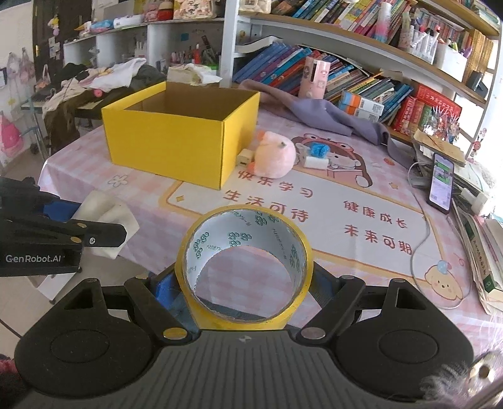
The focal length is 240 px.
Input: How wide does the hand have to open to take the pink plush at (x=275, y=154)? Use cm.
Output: roughly 7 cm
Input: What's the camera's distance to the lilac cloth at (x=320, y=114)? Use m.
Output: roughly 0.61 m
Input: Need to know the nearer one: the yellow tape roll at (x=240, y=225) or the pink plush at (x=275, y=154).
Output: the yellow tape roll
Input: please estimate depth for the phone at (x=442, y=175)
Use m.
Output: roughly 0.43 m
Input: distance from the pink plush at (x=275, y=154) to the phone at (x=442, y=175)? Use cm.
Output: roughly 46 cm
